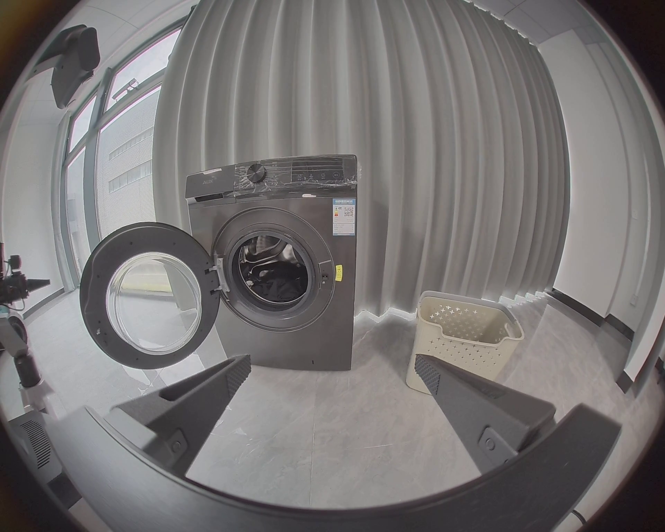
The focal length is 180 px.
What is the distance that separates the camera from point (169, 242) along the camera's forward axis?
408 millimetres

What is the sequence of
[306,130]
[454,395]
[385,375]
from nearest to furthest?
1. [454,395]
2. [385,375]
3. [306,130]

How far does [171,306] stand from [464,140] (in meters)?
2.441

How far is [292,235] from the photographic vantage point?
548mm

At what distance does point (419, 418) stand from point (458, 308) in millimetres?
467

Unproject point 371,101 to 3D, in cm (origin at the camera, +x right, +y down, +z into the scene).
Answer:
(20.8, -89.5, 75.1)

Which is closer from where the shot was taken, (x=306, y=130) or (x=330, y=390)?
(x=330, y=390)

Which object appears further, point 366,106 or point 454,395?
point 366,106

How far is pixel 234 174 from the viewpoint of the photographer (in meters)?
0.479

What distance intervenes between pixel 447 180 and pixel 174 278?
1882mm

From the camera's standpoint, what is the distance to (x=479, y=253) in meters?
1.022

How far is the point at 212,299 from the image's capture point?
54.9 centimetres

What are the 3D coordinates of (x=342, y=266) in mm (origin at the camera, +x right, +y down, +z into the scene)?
(31, 1, 566)

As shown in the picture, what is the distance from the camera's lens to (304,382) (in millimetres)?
676

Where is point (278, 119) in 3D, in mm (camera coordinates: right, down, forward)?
(-290, -781, 770)

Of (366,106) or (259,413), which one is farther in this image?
(366,106)

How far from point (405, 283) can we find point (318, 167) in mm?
890

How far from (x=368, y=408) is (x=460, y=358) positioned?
377 millimetres

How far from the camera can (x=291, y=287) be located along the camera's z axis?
0.781 metres

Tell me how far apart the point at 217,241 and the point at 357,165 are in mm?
521

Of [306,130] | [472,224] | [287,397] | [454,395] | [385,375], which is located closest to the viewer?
[454,395]

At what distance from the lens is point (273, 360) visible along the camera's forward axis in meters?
0.717

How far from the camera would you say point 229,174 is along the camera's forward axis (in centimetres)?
47.9
